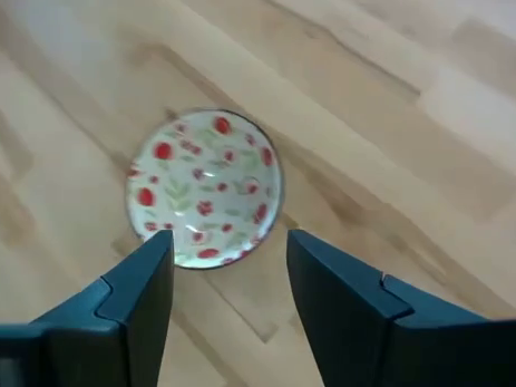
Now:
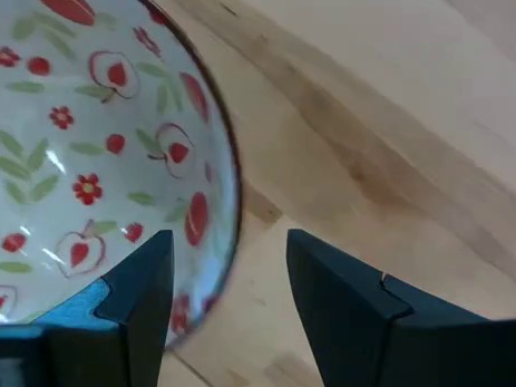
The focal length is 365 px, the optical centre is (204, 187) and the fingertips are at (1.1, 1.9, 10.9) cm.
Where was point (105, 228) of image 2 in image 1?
[211, 226]
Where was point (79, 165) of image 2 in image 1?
[202, 196]
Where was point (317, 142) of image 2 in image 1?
[315, 192]
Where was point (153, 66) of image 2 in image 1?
[245, 152]
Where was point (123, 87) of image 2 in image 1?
[230, 161]
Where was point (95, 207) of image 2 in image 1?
[207, 217]
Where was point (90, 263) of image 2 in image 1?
[203, 241]
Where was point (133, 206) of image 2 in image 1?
[227, 216]
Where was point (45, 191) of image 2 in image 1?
[183, 207]
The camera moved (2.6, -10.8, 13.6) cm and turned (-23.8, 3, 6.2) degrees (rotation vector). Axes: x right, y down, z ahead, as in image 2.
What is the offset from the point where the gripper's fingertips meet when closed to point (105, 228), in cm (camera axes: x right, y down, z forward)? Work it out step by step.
Match in image 1: (211, 226)
Lens distortion: small
Without the rotation = (211, 226) rotated by (23.8, -3, -6.2) degrees = (187, 71)
Shift in y = 71 - 228 = -157 px
Pixels from centre = 71 - 187 = -116 px
Depth = (focal length × move down - pixels from centre × move ahead) / shift = (365 × (-10.8) - (-116) × 13.6) / (-157) = (-3942 - (-1577.6)) / (-157) = -2364.4 / (-157) = 15.1 cm
Right of the camera = (x - centre x) × depth / focal length = (105 - 204) × 15.1 / 365 = -4.1 cm
Down from the camera = (y - centre y) × depth / focal length = (228 - 187) × 15.1 / 365 = 1.7 cm
From the fingertips = (right, down, depth) - fingertips = (-4.1, 1.7, 15.1) - (1.1, 1.9, 10.9) = (-5.2, -0.2, 4.2) cm
Is that point where the fingertips would close? no
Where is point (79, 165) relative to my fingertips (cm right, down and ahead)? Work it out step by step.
Match in image 1: (202, 196)
Lens distortion: small
Without the rotation = (202, 196) rotated by (23.8, -3, -6.2) degrees = (174, 38)
Shift in y = 38 - 165 = -127 px
Pixels from centre = 38 - 187 = -149 px
Depth = (focal length × move down - pixels from centre × move ahead) / shift = (365 × (-10.8) - (-149) × 13.6) / (-127) = (-3942 - (-2026.4)) / (-127) = -1915.6 / (-127) = 15.1 cm
Right of the camera = (x - centre x) × depth / focal length = (79 - 204) × 15.1 / 365 = -5.2 cm
Down from the camera = (y - centre y) × depth / focal length = (165 - 187) × 15.1 / 365 = -0.9 cm
From the fingertips = (right, down, depth) - fingertips = (-5.2, -0.9, 15.1) - (1.1, 1.9, 10.9) = (-6.3, -2.8, 4.2) cm
Is that point where the fingertips would close? no
